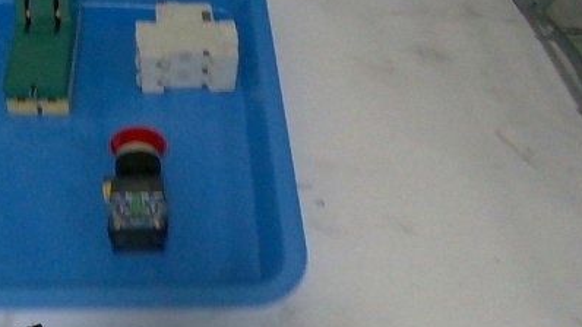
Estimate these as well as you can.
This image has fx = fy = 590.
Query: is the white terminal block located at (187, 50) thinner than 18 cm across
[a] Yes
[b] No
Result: [a]
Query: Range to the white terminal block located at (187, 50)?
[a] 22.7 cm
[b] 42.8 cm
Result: [b]
